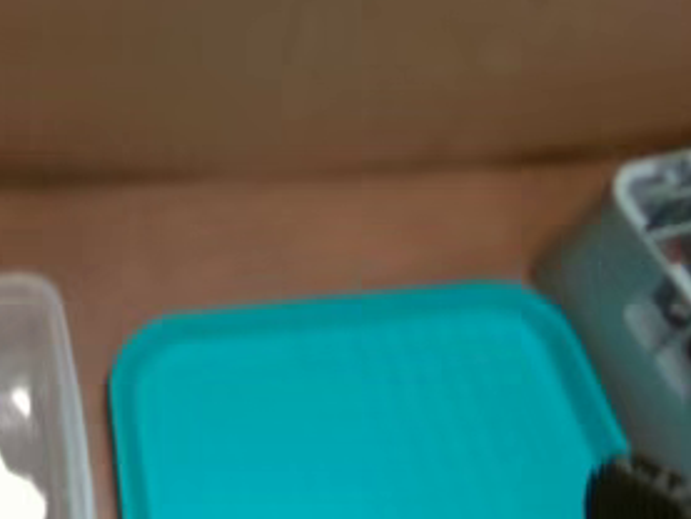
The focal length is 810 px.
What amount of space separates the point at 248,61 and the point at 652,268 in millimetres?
269

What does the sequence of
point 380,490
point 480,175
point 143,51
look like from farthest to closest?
point 480,175 > point 380,490 > point 143,51

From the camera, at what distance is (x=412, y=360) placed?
1.797 ft

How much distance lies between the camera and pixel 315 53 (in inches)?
19.63

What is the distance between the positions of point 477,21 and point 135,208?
0.843 ft

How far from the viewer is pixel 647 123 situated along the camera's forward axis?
665mm

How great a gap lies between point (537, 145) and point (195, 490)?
1.221ft

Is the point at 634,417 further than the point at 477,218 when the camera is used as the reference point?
No

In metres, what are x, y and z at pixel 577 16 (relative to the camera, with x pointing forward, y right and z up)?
(0.530, 0.144, 0.154)

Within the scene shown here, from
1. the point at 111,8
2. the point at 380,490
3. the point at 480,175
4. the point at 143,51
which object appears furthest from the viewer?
the point at 480,175

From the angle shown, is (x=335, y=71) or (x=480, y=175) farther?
(x=480, y=175)

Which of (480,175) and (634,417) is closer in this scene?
(634,417)

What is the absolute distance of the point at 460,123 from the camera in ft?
1.975

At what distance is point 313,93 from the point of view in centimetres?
53.2

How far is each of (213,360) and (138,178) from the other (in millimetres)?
147

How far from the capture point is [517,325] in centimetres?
58.4

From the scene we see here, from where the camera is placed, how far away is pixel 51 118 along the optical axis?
48.7 centimetres

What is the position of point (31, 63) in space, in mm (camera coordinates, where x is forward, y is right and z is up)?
(443, -182, 114)

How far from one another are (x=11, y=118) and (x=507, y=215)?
36.9 cm

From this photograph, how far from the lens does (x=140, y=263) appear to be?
0.532 metres

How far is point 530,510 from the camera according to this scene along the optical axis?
1.685 feet

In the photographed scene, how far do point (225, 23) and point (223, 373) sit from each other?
213 millimetres

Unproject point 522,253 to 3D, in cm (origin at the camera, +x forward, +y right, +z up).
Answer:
(62.2, 12.6, 0.6)
